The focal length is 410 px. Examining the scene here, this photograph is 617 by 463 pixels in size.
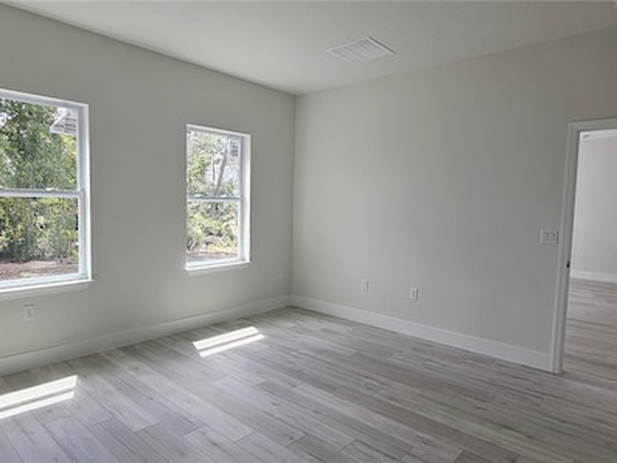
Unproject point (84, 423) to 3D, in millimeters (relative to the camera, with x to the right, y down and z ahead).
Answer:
(-1373, 1174, 2448)

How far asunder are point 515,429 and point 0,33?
14.4ft

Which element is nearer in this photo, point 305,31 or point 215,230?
point 305,31

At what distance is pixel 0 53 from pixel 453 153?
12.5 feet

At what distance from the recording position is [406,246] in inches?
173

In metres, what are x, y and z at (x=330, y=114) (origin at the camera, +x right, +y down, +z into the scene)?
(0.25, -1.40, 4.92)

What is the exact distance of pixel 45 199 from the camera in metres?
3.23

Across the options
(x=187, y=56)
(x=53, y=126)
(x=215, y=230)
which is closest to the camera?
(x=53, y=126)

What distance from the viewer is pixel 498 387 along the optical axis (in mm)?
3210

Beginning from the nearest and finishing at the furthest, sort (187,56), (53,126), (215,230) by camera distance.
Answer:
(53,126) < (187,56) < (215,230)

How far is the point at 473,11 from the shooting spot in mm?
2920

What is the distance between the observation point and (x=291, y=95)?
205 inches

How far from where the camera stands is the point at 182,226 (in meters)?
4.12

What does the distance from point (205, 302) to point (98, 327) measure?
3.76 ft

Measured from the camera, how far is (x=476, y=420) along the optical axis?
2706 mm

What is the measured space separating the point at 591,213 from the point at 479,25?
6.66 m

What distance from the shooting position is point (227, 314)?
15.2 feet

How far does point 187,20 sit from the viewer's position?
3.08 m

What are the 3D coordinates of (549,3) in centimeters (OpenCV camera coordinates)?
(160, -152, 284)

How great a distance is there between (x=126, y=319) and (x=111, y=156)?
149 centimetres

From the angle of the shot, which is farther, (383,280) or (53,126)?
(383,280)

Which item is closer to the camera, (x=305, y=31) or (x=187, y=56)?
(x=305, y=31)

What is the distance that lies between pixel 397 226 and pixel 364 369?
1.64 metres
